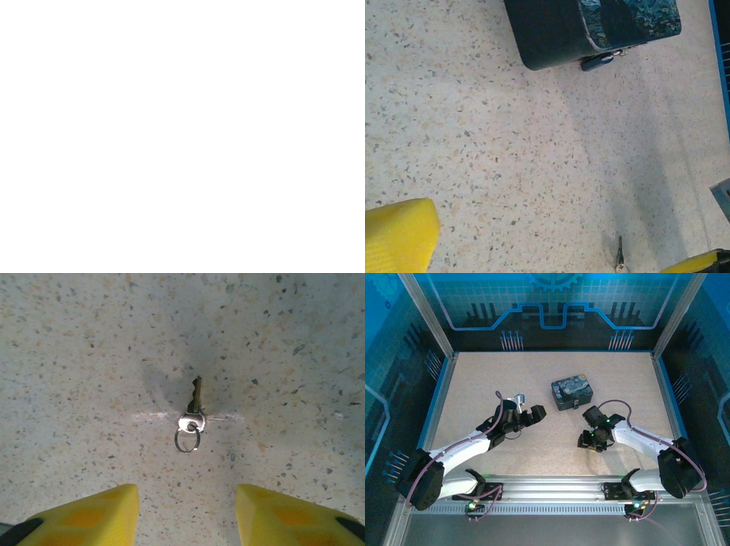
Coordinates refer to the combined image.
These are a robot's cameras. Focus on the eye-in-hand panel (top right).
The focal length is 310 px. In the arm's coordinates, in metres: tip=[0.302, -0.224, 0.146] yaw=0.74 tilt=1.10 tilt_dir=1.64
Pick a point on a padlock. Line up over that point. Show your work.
Padlock: pixel (600, 60)
Spot straight below the gripper: (408, 205)
Offset right in the picture ≈ 0.143 m
Offset up in the picture ≈ 0.132 m
Picture right, in the arm's axes = (cos(yaw), sin(yaw)) = (cos(0.74), sin(0.74)) = (0.738, 0.674)
Picture up, in the arm's axes = (-sin(yaw), cos(yaw)) = (-0.674, 0.738)
Move = offset right × picture right + offset up × picture up = 0.143 × (0.738, 0.674) + 0.132 × (-0.674, 0.738) = (0.017, 0.194) m
Target = tip + move = (0.302, -0.224) + (0.017, 0.194) = (0.319, -0.030) m
Distance to move = √(0.017² + 0.194²) = 0.195 m
Already lined up (within 0.02 m)? 0.195 ≥ 0.02, so no
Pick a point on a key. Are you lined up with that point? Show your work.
Key: pixel (620, 257)
Spot straight below the gripper: (408, 205)
Offset right in the picture ≈ 0.209 m
Offset up in the picture ≈ -0.053 m
Picture right, in the arm's axes = (cos(yaw), sin(yaw)) = (cos(0.74), sin(0.74)) = (0.738, 0.674)
Picture up, in the arm's axes = (-sin(yaw), cos(yaw)) = (-0.674, 0.738)
Move = offset right × picture right + offset up × picture up = 0.209 × (0.738, 0.674) + (-0.053) × (-0.674, 0.738) = (0.190, 0.102) m
Target = tip + move = (0.302, -0.224) + (0.190, 0.102) = (0.492, -0.122) m
Distance to move = √(0.190² + 0.102²) = 0.216 m
Lined up (within 0.02 m)? 0.216 ≥ 0.02, so no
